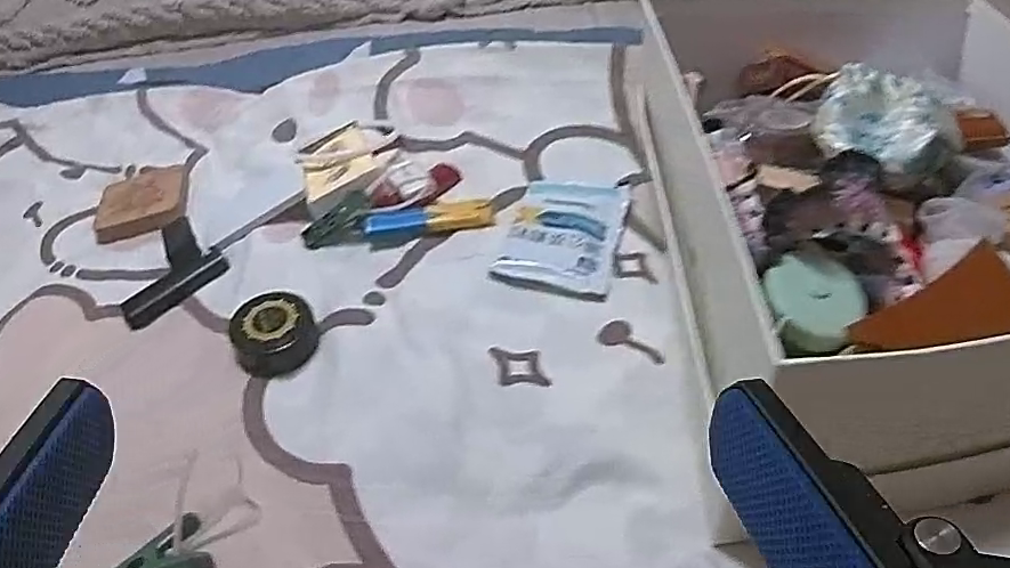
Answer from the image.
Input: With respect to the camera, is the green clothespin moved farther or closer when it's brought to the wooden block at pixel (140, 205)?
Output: farther
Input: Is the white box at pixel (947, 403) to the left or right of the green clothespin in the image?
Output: right
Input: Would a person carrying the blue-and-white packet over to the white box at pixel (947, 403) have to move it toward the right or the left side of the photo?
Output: right
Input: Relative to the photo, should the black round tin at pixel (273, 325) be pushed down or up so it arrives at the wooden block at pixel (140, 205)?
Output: up
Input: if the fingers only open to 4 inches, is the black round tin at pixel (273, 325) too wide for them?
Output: no
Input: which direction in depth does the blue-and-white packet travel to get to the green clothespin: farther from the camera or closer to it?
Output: closer
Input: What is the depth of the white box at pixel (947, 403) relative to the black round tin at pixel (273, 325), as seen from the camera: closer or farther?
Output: closer
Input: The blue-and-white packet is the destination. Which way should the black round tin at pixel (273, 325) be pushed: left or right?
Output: right
